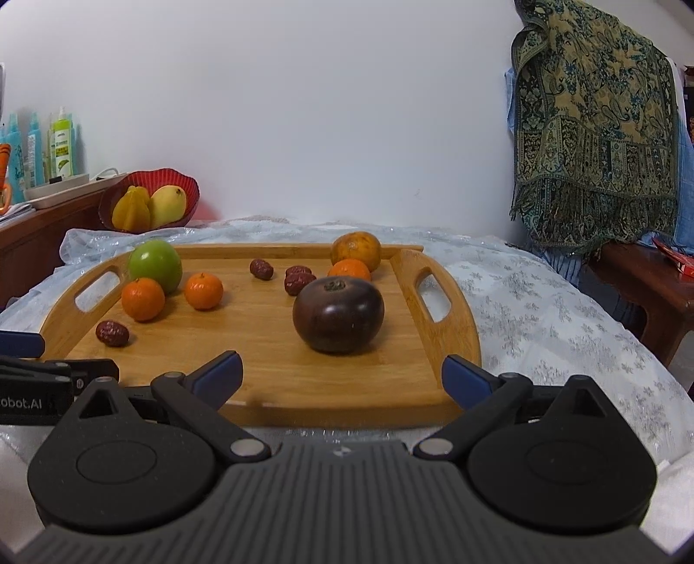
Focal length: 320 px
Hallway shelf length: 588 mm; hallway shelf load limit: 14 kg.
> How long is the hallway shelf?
The hallway shelf is 588 mm long.
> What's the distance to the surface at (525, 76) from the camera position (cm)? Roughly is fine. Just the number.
53
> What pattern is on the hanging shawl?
An ornate paisley-like pattern
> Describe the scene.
A wooden tray holding assorted round fruits and a few small wrinkled, dark red ones sits on a cloth-covered table against a pale wall. A red bowl with yellow fruit and some bottles are on the left, and a patterned shawl hangs on the right. Dark gripper parts fill the foreground.
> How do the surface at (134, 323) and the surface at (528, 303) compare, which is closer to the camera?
surface at (134, 323)
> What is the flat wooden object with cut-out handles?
It is a wooden serving tray.
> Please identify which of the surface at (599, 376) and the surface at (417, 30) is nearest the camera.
surface at (599, 376)
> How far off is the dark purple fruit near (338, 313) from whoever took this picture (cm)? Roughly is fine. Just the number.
21
